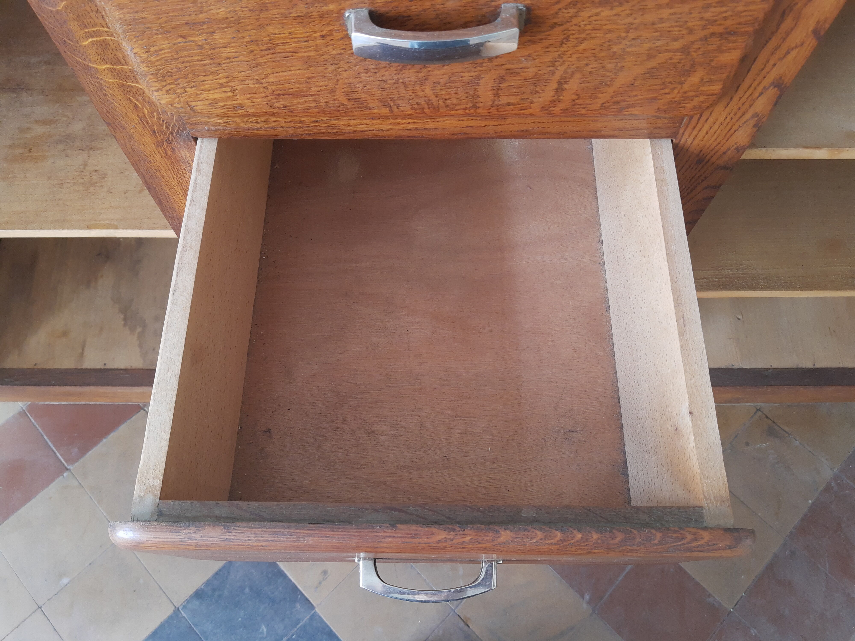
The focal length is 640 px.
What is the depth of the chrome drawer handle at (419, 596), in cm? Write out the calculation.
Edge pixels: (360, 577), (496, 582)
True size: about 10.3 cm
Size in pixels = sqrt((496 - 360)^2 + (582 - 577)^2) = 136 px
Distance = focal length * true size / size in pixels = 640 * 10.3 / 136 = 48.5 cm
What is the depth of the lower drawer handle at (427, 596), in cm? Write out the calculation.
Edge pixels: (359, 577), (496, 582)
True size: about 10.3 cm
Size in pixels = sqrt((496 - 359)^2 + (582 - 577)^2) = 137 px
Distance = focal length * true size / size in pixels = 640 * 10.3 / 137 = 48.1 cm
